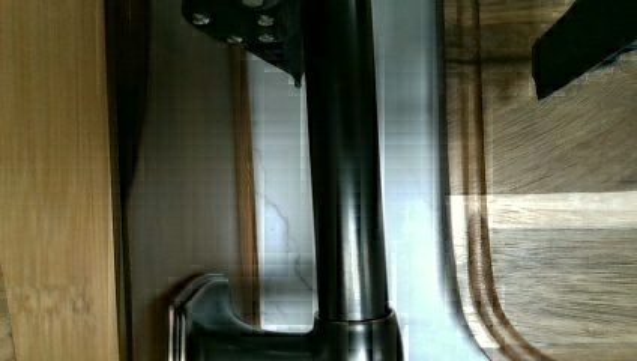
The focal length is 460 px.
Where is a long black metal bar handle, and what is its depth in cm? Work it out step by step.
Position in the image: (335, 209)
Edge pixels: (311, 161), (377, 157)
Size in the image = √((377 - 311)² + (161 - 157)²) = 66 px
True size ≈ 1.9 cm
Depth = focal length · true size / size in the image = 460 · 1.9 / 66 = 13.2 cm
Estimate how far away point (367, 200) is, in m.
0.13
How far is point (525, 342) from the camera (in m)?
0.19
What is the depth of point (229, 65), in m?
0.20
